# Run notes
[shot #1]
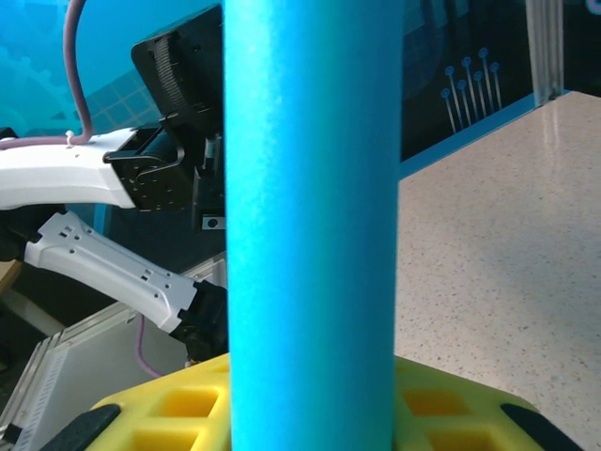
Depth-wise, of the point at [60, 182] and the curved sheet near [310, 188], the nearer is the curved sheet near [310, 188].
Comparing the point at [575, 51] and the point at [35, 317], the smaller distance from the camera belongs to the point at [575, 51].
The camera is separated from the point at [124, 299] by forty-five centimetres.
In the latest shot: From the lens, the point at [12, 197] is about thirty-six centimetres away.
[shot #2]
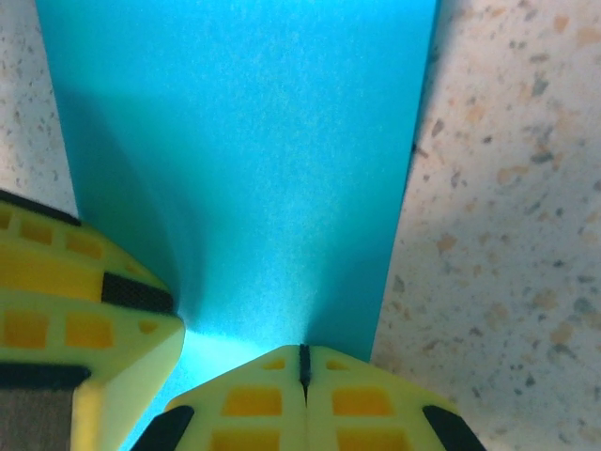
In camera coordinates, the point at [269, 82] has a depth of eight centimetres.
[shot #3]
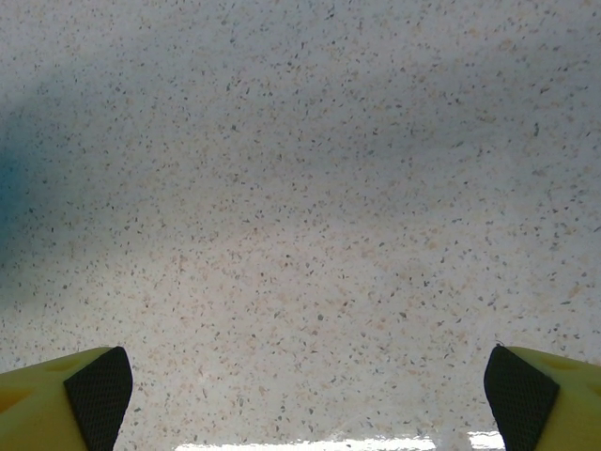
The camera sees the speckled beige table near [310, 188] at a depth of twenty-four centimetres.
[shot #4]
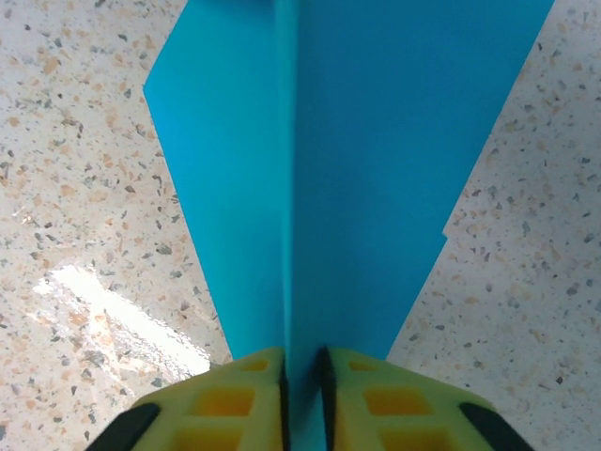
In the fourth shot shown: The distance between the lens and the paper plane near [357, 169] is eleven centimetres.
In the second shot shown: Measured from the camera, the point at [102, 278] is ten centimetres away.
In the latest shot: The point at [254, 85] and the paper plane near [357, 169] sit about four centimetres from each other.
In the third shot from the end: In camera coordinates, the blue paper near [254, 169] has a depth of nine centimetres.
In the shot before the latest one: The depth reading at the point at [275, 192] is twenty-five centimetres.
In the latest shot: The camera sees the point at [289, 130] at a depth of eleven centimetres.
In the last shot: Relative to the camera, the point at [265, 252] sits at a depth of eleven centimetres.
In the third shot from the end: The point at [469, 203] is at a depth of seven centimetres.
